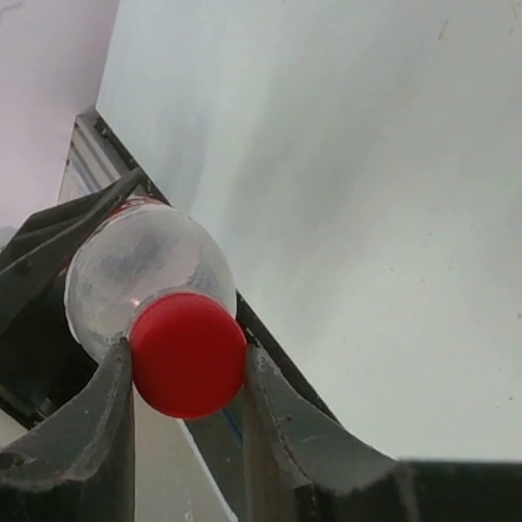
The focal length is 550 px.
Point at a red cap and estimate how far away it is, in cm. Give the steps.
Location: (188, 344)
Edges: (187, 293), (187, 418)
Span in the image = 418 - 293 = 125 px
Actual span ≈ 3.4 cm
Distance = focal length * actual span / span in the image = 550 * 3.4 / 125 = 15.0 cm
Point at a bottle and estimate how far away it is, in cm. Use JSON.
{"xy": [148, 280], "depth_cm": 21.4}
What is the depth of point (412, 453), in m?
0.33
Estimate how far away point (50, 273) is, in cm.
27.1
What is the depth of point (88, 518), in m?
0.06
